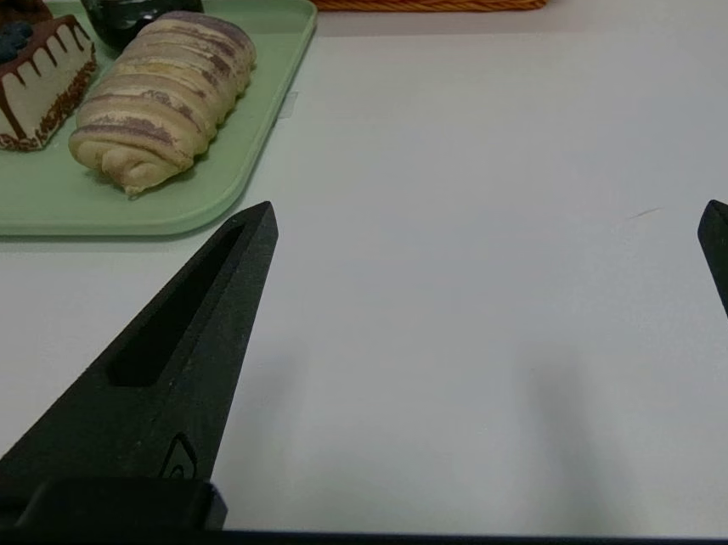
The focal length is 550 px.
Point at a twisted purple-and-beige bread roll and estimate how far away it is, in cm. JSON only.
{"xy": [160, 102], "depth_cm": 28.1}
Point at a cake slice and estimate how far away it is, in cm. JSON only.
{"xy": [5, 79], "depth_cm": 29.2}
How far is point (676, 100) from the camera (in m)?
0.345
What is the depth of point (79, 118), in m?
0.284
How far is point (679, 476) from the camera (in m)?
0.180
